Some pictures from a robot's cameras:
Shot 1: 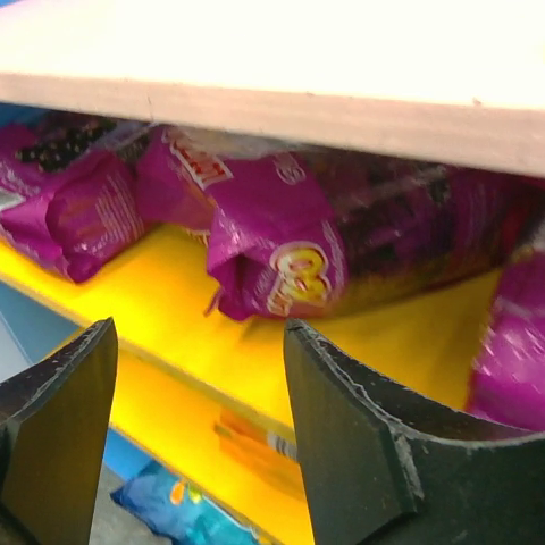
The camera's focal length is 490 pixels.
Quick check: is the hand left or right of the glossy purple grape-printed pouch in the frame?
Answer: Right.
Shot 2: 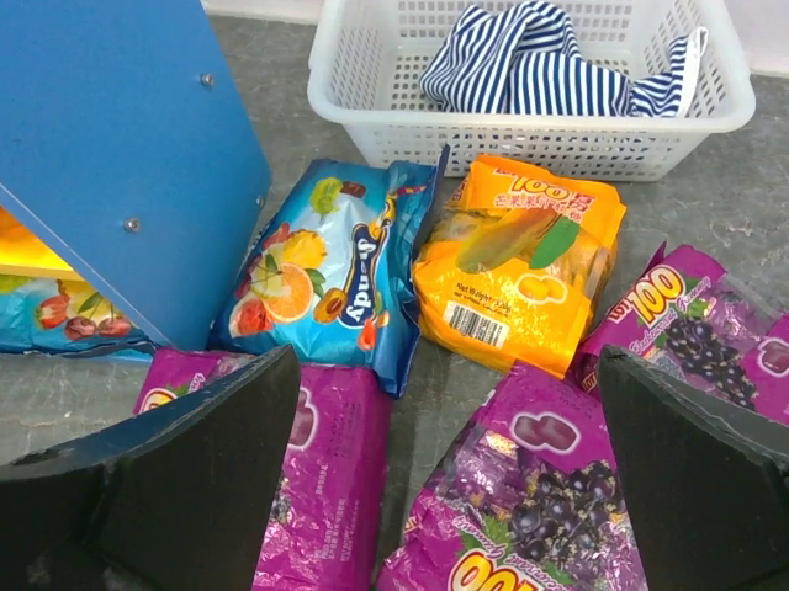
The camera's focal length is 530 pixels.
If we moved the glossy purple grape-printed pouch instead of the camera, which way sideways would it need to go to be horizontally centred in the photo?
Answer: Left.
